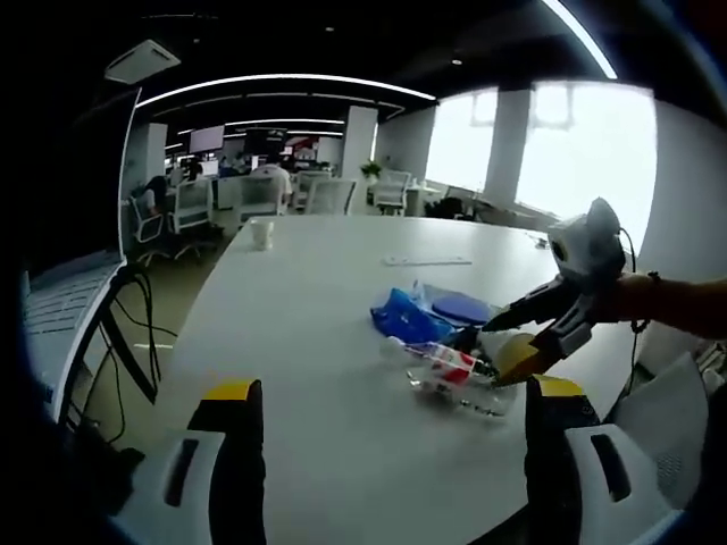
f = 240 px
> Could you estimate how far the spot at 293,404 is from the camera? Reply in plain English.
The camera's distance to the spot at 293,404 comes out to 0.23 m.
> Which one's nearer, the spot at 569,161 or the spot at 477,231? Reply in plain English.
Between the spot at 569,161 and the spot at 477,231, the lens is nearest to the spot at 477,231.
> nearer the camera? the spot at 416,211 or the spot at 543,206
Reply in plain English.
Looking at the spot at 416,211 and the spot at 543,206, the camera sits closer to the spot at 543,206.
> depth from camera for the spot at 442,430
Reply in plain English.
The z-distance from the camera to the spot at 442,430 is 0.22 m.
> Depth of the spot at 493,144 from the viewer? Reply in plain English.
From the lens, the spot at 493,144 is about 2.80 m away.
